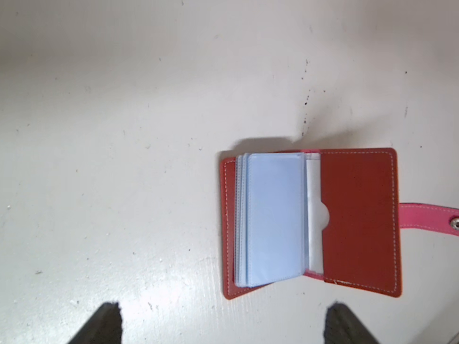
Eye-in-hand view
Moving forward 21 centimeters along where it's aimed, does the hand stay short of the open card holder @ (310, 223)? (yes/no)
No
Could you tell me how far to the left or right the open card holder @ (310, 223) is from the fingers?
Right: 7 centimeters
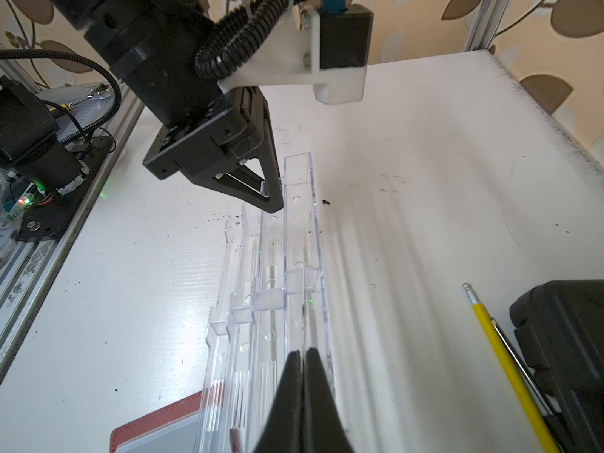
Moving forward 3.2 centimeters along where it's aimed, does the hand stay short of the black case @ (595, 353)? (yes/no)
Yes
Could you tell me how far to the left or right the black case @ (595, 353) is from the fingers?
Right: 20 centimeters
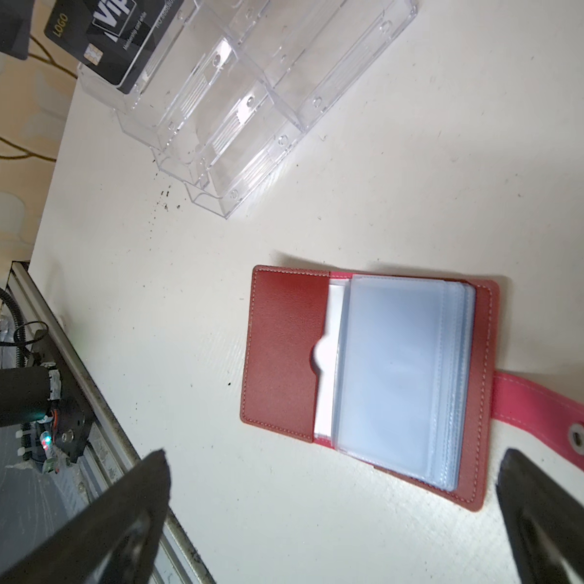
Moving forward 20 centimeters along where it's aimed, does the hand stay short of the bluish-grey sleeves @ (400, 374)? (yes/no)
No
Could you tell me how far to the left or right the card holder @ (283, 354) is from the fingers?
Left: 3 centimeters
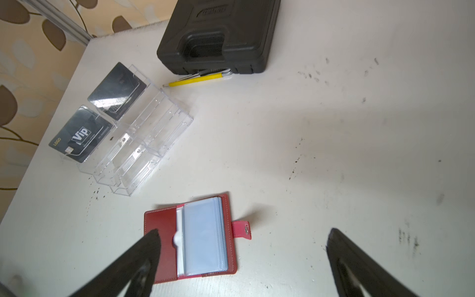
Moving forward 7.6 centimeters along where it's aimed, does the hand stay short of the card holder @ (202, 236)? (yes/no)
Yes
Could you tell me how far to the left or right the card holder @ (202, 236) is from the fingers?
Left: 6 centimeters
